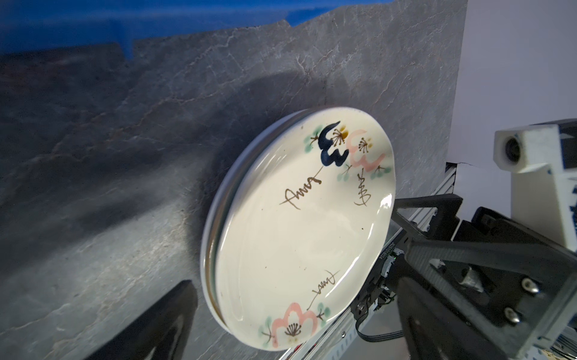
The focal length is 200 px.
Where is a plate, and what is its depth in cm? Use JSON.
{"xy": [305, 229], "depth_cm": 17.7}
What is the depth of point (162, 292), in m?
0.140
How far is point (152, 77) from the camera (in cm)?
11.1
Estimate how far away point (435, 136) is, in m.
0.377
